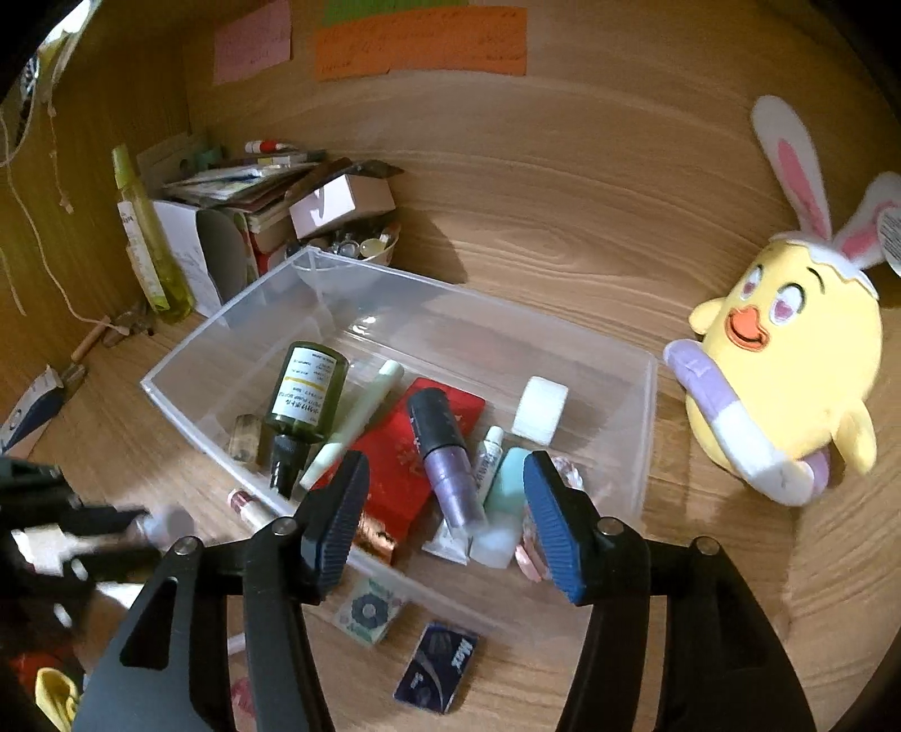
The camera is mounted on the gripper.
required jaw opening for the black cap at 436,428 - 24 mm
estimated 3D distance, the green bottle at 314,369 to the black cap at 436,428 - 77 mm
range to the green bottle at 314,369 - 191 mm
